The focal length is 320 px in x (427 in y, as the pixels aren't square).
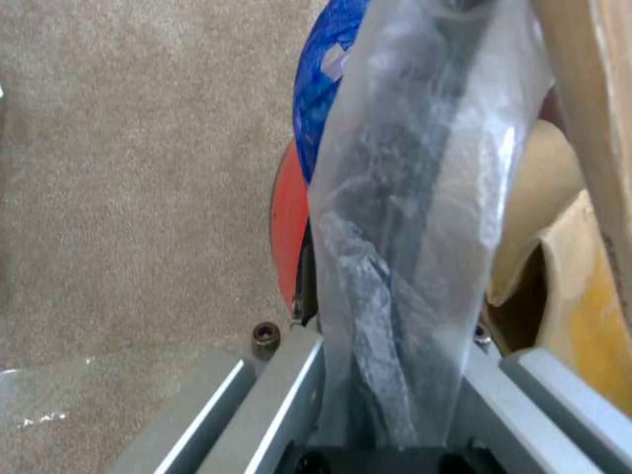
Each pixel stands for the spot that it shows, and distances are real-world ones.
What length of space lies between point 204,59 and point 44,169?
0.204 meters

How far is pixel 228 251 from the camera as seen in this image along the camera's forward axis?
1.280ft

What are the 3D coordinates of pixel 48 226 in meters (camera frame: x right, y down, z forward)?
(-0.286, -0.008, 0.342)

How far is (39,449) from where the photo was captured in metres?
0.307

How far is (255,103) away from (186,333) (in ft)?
0.777

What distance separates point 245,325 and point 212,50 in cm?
27.1

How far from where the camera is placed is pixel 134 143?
1.257ft

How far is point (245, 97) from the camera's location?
42.8 cm

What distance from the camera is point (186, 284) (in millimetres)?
372

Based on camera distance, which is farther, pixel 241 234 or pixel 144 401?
pixel 241 234

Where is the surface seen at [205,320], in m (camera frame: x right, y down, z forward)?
(-0.125, 0.072, 0.369)

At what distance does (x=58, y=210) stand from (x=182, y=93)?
17.0 centimetres

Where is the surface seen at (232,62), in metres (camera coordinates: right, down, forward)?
(-0.111, -0.174, 0.428)

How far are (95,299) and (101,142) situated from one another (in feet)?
0.450

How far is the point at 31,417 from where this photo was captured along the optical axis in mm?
310

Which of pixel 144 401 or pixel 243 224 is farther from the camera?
pixel 243 224

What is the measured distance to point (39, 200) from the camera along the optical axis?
0.343 meters

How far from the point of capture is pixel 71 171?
358 mm

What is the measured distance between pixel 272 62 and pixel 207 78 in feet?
0.303

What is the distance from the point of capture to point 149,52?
0.398 meters
